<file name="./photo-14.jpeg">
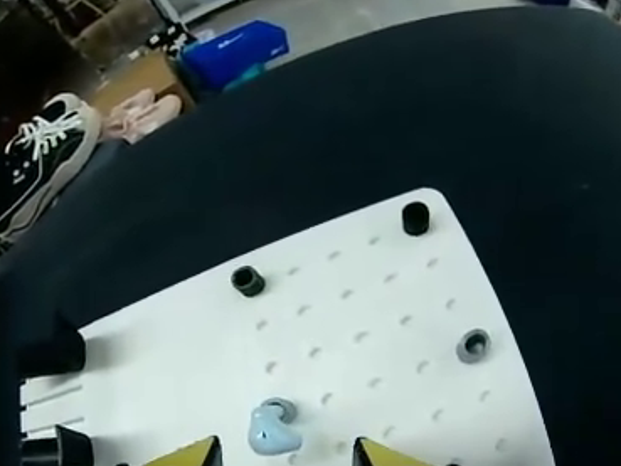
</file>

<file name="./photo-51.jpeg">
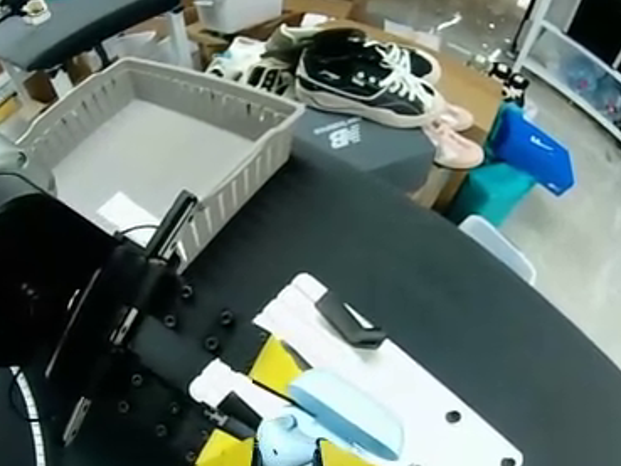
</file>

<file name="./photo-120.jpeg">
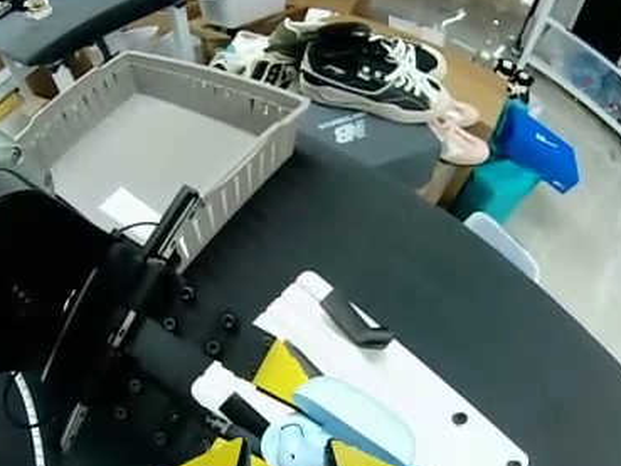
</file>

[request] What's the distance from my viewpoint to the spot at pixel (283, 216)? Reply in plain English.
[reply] From the viewpoint of this photo, the spot at pixel (283, 216) is 38.5 cm away.
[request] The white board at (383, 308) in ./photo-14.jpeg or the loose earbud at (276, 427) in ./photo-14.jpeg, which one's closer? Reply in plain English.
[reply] Looking at the loose earbud at (276, 427) in ./photo-14.jpeg and the white board at (383, 308) in ./photo-14.jpeg, what sits nearer the lens is the loose earbud.
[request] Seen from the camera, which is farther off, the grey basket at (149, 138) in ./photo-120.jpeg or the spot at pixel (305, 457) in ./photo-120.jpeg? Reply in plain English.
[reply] Of the grey basket at (149, 138) in ./photo-120.jpeg and the spot at pixel (305, 457) in ./photo-120.jpeg, the one with the larger depth is the grey basket at (149, 138) in ./photo-120.jpeg.
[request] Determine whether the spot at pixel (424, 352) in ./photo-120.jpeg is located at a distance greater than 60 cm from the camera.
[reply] No
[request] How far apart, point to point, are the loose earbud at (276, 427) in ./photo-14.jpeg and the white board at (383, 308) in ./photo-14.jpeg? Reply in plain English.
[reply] Measured in 3D, the distance from the loose earbud at (276, 427) in ./photo-14.jpeg to the white board at (383, 308) in ./photo-14.jpeg is 6.7 cm.
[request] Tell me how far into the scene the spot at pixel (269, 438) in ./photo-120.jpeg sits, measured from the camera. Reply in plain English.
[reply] The spot at pixel (269, 438) in ./photo-120.jpeg is at a depth of 11.1 cm.
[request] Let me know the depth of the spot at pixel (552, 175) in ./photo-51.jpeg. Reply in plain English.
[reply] The scene depth at the spot at pixel (552, 175) in ./photo-51.jpeg is 108.1 cm.
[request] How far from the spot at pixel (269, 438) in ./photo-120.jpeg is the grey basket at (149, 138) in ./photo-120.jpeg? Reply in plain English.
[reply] The straight-line distance between the grey basket at (149, 138) in ./photo-120.jpeg and the spot at pixel (269, 438) in ./photo-120.jpeg is 45.4 cm.
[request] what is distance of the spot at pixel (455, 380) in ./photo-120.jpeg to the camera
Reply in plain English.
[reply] Looking through the camera, the spot at pixel (455, 380) in ./photo-120.jpeg is about 29.5 cm away.
